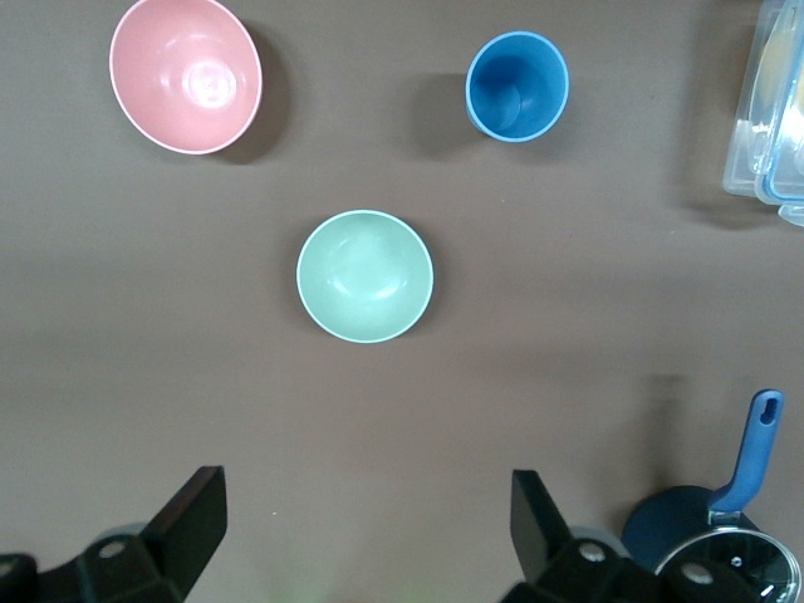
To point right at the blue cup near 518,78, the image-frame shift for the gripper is up.
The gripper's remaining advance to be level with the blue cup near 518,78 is 33 cm.
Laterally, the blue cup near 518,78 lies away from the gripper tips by 12 cm right.
